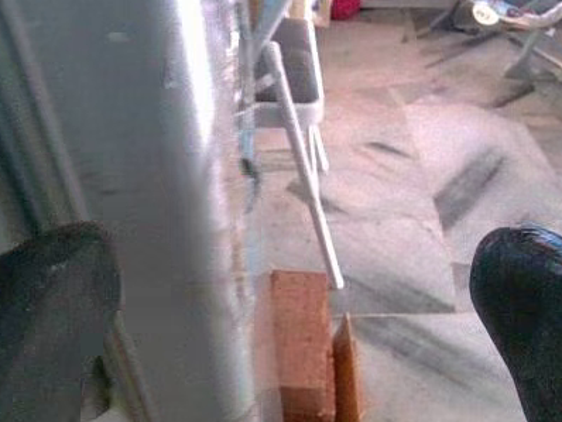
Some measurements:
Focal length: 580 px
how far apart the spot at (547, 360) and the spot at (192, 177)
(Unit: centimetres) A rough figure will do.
7 centimetres

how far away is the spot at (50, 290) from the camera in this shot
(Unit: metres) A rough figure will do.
0.07 metres

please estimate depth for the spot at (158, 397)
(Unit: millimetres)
150 millimetres

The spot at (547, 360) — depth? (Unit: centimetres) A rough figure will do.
8 centimetres

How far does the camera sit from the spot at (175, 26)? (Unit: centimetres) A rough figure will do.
9 centimetres

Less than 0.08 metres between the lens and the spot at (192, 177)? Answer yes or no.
no

